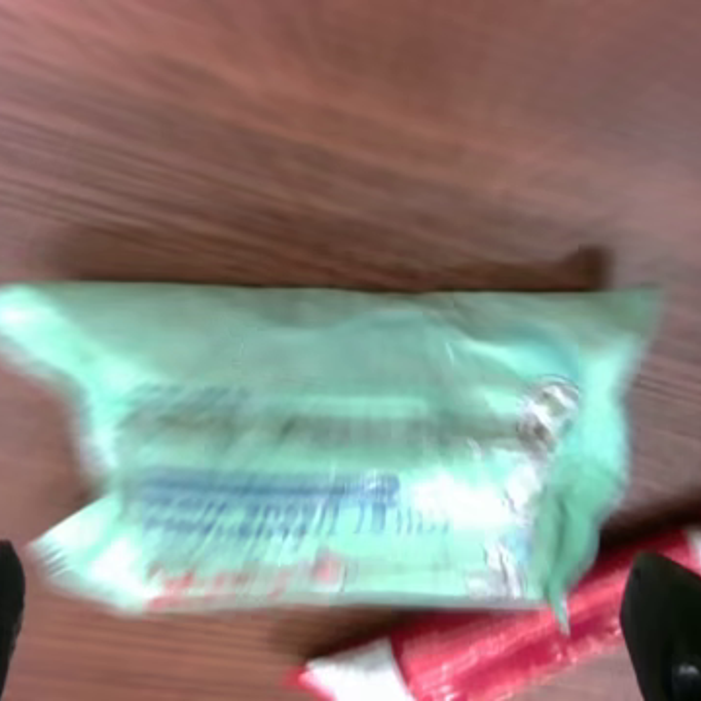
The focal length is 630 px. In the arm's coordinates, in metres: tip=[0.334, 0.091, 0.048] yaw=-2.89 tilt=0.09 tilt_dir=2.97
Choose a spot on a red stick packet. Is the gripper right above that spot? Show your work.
Red stick packet: pixel (466, 655)
Spot straight below the gripper: (306, 424)
Offset right in the image ≈ 0.046 m
Offset up in the image ≈ -0.086 m
Image right, in the arm's axes = (cos(yaw), sin(yaw)) = (cos(-2.89), sin(-2.89)) = (-0.969, -0.249)
Image up, in the arm's axes = (-sin(yaw), cos(yaw)) = (0.249, -0.969)
Move = offset right · image right + offset up · image up = 0.046 · (-0.969, -0.249) + (-0.086) · (0.249, -0.969) = (-0.066, 0.072) m
Goal = tip + move = (0.334, 0.091) + (-0.066, 0.072) = (0.268, 0.163) m
Length of the move = √((-0.066)² + 0.072²) = 0.098 m
Lined up (within 0.02 m)? 0.098 ≥ 0.02, so no
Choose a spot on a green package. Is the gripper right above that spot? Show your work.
Green package: pixel (353, 446)
Spot straight below the gripper: (306, 424)
Offset right in the image ≈ 0.010 m
Offset up in the image ≈ -0.006 m
Image right, in the arm's axes = (cos(yaw), sin(yaw)) = (cos(-2.89), sin(-2.89)) = (-0.969, -0.249)
Image up, in the arm's axes = (-sin(yaw), cos(yaw)) = (0.249, -0.969)
Move = offset right · image right + offset up · image up = 0.010 · (-0.969, -0.249) + (-0.006) · (0.249, -0.969) = (-0.011, 0.003) m
Goal = tip + move = (0.334, 0.091) + (-0.011, 0.003) = (0.323, 0.094) m
Length of the move = √((-0.011)² + 0.003²) = 0.011 m
Lined up (within 0.02 m)? 0.011 < 0.02, so yes
